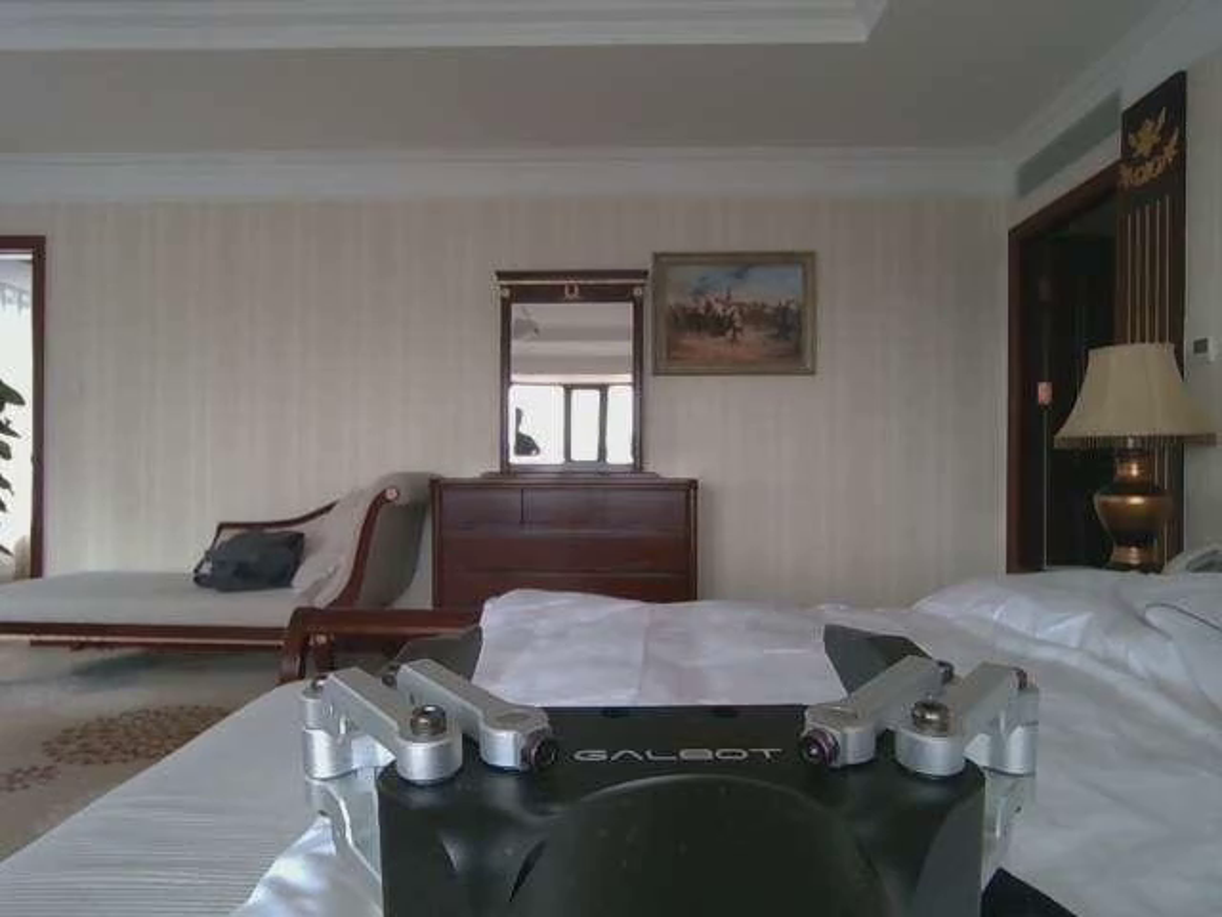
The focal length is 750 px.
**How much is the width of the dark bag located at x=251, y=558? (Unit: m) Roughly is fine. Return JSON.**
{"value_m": 0.25}

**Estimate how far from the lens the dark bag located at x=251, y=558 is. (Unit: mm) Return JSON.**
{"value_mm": 3195}

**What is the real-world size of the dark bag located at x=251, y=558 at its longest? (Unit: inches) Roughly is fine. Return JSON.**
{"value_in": 17}

